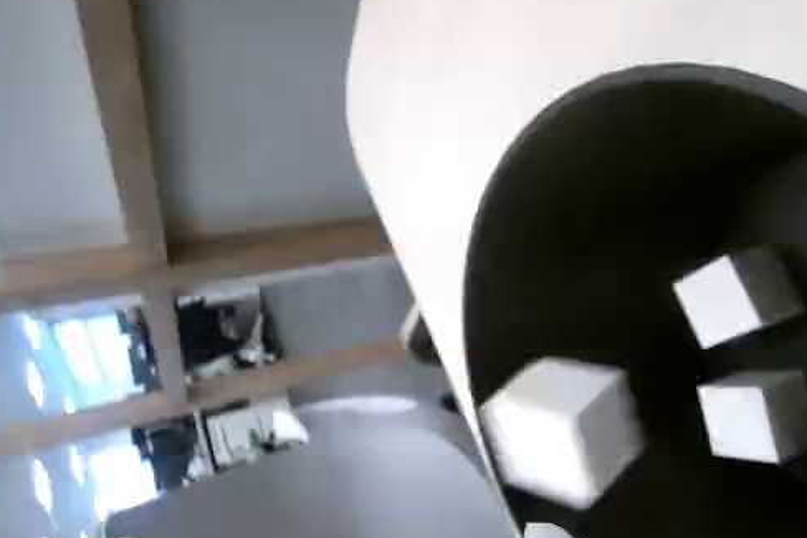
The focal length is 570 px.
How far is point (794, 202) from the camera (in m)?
0.172
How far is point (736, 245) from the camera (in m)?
0.190
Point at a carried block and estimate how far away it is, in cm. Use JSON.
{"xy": [741, 295], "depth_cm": 17.5}
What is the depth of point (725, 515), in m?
0.193
